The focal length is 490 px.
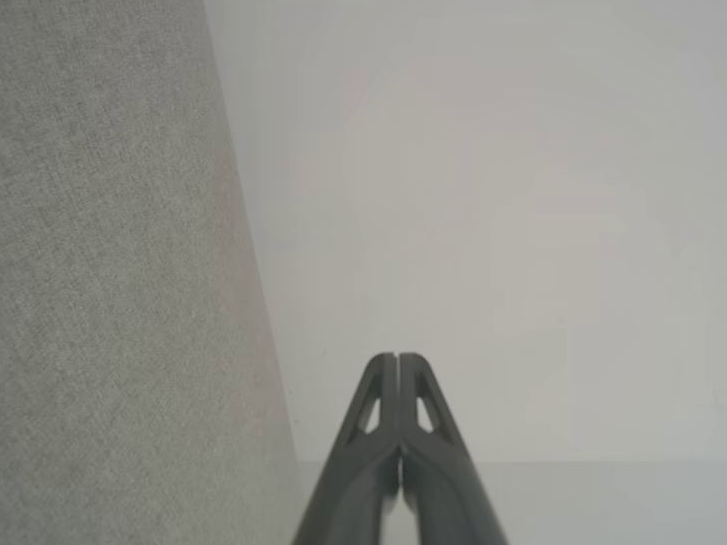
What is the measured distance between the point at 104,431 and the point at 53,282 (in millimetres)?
69

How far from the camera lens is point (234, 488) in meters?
0.354

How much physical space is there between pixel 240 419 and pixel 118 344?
16.7 centimetres

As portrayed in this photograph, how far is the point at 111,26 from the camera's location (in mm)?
230

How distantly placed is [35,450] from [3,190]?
9.0 centimetres

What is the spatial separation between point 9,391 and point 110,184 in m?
0.097

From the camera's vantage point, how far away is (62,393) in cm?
19.0

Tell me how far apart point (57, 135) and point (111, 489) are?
14.8 cm

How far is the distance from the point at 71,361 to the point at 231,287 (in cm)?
17.1

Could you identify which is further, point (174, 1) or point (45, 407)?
point (174, 1)

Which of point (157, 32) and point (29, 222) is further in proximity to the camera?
point (157, 32)

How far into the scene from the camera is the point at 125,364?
0.750 ft

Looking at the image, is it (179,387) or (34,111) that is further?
(179,387)

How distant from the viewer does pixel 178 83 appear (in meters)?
0.295

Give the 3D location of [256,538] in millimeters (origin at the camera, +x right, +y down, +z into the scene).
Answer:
(-87, 216, 398)

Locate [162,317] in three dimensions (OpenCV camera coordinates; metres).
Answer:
(-0.104, 0.023, 0.261)

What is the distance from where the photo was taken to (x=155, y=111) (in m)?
0.266

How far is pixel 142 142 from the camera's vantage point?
0.250m

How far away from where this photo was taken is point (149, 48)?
0.862 feet

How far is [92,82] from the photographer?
0.705ft

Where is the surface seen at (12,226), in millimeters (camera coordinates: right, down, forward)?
(-118, -16, 171)
